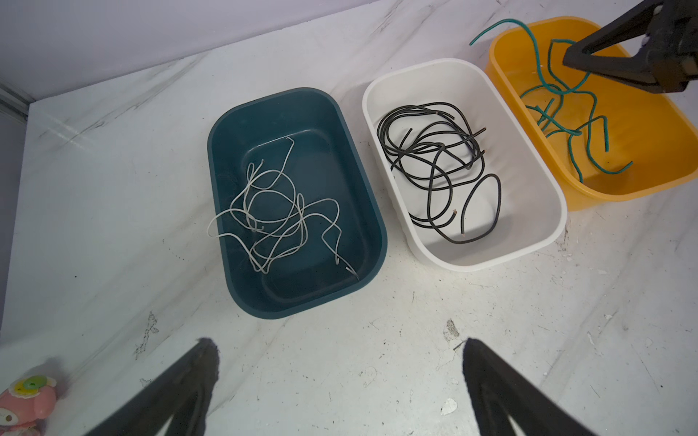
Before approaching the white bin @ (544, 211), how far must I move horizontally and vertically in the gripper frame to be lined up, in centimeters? 21.8 cm right, 2.7 cm down
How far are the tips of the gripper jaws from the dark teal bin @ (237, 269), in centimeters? 19.4 cm
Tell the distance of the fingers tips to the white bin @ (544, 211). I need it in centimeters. 27.9 cm
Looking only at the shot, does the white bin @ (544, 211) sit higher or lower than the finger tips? higher
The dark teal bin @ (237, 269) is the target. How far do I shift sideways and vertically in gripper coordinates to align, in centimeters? 10.7 cm left, 7.4 cm down
